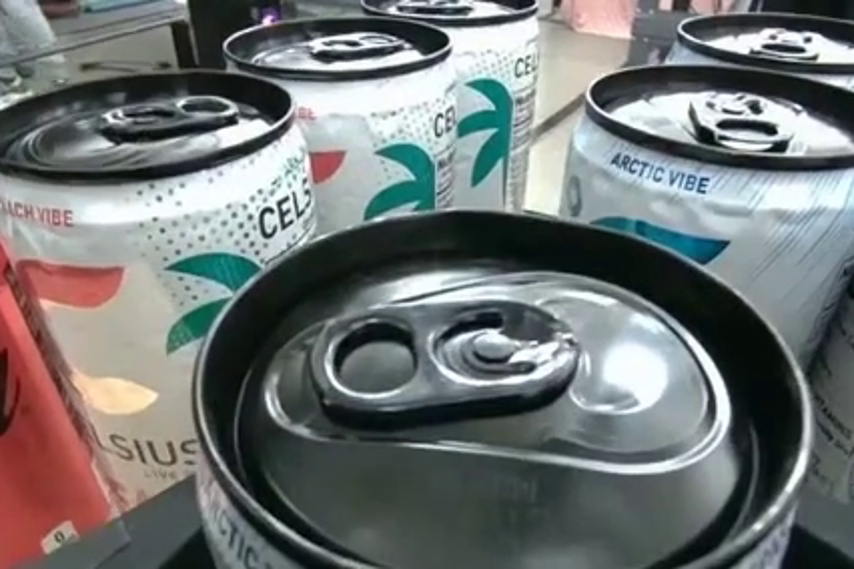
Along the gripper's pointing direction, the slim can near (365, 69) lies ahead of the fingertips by 5.4 centimeters.
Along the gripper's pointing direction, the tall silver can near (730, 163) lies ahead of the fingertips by 1.0 centimeters.
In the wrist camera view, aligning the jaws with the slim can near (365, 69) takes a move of 2.2 centimeters to the left and 6.4 centimeters up.
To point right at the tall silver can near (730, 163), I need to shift 3.8 centimeters to the right and 4.9 centimeters up.
